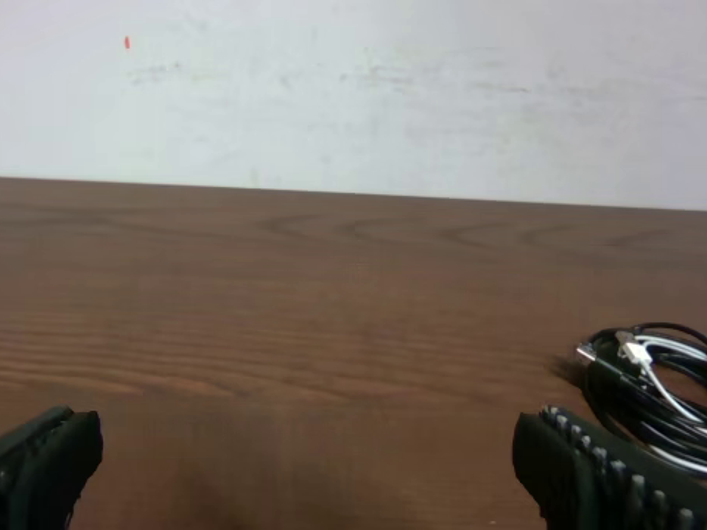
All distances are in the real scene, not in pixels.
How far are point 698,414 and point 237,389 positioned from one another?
0.287 metres

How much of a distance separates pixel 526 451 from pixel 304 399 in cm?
23.6

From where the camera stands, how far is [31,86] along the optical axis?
52.5 cm

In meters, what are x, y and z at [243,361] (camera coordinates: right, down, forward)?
(-0.080, 0.070, 0.339)

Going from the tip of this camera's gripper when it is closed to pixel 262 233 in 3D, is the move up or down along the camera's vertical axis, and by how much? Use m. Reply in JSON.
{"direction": "up", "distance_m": 0.068}

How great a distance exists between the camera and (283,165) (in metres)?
0.594

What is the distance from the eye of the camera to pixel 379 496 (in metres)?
0.263

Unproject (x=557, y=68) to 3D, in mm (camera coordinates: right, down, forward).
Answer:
(228, -222, 559)

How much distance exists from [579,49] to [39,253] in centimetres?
60.7

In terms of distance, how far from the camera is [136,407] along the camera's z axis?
11.48 inches

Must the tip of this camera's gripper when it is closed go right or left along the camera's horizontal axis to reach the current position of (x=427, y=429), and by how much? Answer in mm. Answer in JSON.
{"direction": "right", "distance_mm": 56}

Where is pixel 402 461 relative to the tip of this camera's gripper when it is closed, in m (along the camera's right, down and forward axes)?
(0.038, 0.082, 0.189)

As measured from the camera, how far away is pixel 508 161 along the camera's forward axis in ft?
1.997

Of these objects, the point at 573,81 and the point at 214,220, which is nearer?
the point at 214,220

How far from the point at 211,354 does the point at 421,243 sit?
0.264m

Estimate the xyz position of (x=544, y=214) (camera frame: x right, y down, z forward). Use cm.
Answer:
(23.6, -6.3, 61.8)

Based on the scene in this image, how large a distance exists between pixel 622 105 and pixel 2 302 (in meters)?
0.675

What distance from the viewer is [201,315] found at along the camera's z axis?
0.377 m

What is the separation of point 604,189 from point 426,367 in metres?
0.427

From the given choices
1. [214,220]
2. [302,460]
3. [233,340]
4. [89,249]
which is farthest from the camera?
[214,220]

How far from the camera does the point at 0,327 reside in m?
0.338

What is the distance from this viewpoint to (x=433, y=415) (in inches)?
12.45

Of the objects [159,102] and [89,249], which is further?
[159,102]

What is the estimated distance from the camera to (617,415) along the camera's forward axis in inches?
12.63

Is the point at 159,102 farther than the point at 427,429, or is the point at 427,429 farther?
the point at 159,102

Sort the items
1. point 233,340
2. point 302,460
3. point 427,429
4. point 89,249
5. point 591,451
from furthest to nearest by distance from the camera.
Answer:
1. point 89,249
2. point 233,340
3. point 427,429
4. point 302,460
5. point 591,451

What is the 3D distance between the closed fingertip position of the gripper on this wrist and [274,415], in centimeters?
21.9
